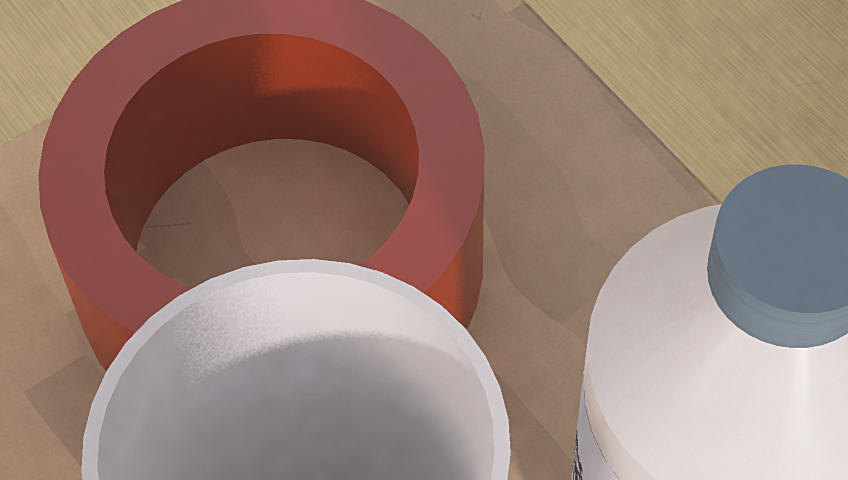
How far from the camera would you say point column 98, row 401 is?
14.4 inches
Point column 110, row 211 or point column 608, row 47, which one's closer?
Point column 110, row 211
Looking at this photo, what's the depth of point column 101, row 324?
17.6 inches
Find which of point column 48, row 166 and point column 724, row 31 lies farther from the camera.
Point column 724, row 31
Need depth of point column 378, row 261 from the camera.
17.4 inches
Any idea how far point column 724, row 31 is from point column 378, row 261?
35.5 inches
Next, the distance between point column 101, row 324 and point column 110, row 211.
1.1 inches
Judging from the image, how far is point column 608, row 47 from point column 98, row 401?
38.1 inches
